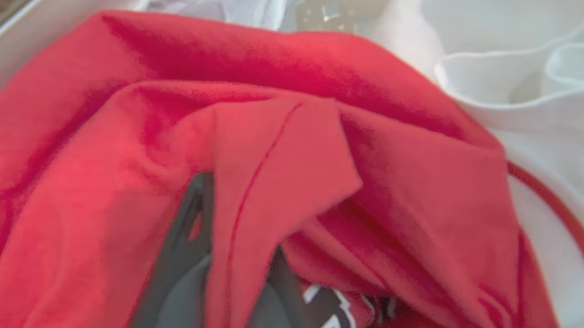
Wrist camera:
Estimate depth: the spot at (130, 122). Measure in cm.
About 10 cm
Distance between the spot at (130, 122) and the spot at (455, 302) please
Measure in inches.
About 4 in
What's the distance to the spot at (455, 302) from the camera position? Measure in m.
About 0.11 m
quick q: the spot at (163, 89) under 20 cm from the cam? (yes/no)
Yes
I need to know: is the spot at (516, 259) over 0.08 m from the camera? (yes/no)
Yes
